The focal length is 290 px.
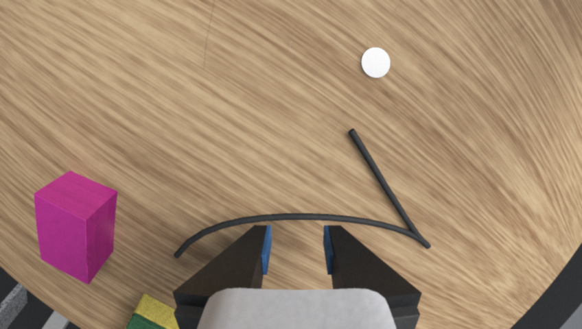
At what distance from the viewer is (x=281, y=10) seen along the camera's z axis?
0.151 m

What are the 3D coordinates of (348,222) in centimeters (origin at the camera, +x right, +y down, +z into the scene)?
(4.0, 4.0, 19.4)

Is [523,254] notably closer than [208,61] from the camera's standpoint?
No

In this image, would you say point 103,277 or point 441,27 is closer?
point 441,27

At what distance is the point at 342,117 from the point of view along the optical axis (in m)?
0.174

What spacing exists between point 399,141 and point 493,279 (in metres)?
0.209

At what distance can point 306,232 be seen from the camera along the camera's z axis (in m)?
0.199

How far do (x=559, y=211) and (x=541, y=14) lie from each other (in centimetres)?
21.3

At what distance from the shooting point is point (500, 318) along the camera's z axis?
10.59 inches

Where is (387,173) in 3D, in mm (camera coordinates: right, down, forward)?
(66, 6, 188)

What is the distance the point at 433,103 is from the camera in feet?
0.572

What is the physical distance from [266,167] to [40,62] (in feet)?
0.625

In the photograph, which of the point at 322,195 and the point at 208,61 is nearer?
the point at 208,61

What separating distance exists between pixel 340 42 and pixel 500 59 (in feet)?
0.421

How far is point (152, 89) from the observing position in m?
0.161

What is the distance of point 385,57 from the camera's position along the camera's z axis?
0.161 m

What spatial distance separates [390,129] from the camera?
0.179 metres
